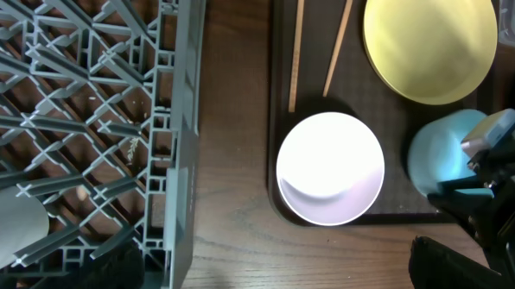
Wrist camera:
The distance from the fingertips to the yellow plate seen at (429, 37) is 15.1 inches.
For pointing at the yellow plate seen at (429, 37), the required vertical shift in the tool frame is up.
